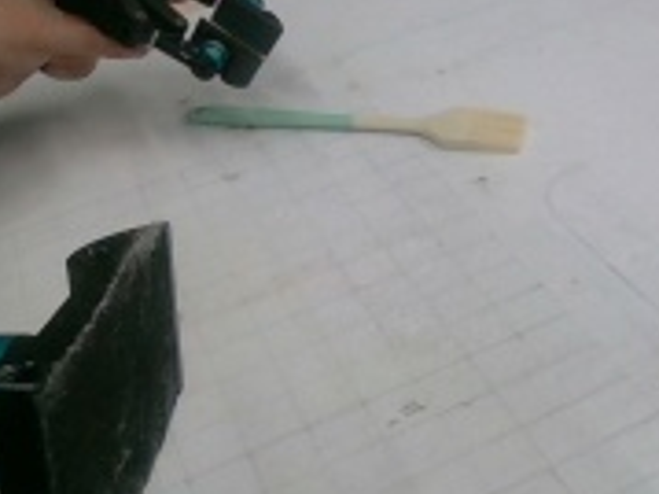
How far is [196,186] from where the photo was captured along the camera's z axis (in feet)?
1.456

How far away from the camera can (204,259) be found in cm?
39.5

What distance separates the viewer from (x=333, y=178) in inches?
16.90

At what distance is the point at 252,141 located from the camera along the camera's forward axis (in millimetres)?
468

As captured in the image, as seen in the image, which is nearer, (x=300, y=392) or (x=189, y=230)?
(x=300, y=392)

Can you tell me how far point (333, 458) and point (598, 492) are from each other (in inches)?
3.72

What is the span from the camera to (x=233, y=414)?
32.0cm

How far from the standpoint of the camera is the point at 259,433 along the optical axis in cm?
31.2

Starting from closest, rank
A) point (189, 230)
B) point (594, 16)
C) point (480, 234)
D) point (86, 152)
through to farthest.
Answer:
point (480, 234) < point (189, 230) < point (86, 152) < point (594, 16)

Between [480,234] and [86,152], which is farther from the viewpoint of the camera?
[86,152]

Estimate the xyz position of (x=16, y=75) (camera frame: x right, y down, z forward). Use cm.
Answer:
(-17.6, -9.6, 45.3)

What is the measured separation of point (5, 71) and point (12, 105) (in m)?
0.108

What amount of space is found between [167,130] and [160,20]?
0.283ft

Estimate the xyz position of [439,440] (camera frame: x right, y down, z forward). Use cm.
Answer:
(4.1, 7.2, 29.7)

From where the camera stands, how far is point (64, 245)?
0.422m

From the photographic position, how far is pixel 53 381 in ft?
0.231

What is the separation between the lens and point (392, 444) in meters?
0.299

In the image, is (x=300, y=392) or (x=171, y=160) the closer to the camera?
(x=300, y=392)

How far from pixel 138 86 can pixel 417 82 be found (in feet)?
0.621

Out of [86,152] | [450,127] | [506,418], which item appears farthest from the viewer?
[86,152]

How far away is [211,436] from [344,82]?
10.44 inches

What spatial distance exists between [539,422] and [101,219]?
0.839ft

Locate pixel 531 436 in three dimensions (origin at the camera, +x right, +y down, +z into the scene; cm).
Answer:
(7.4, 6.9, 29.2)
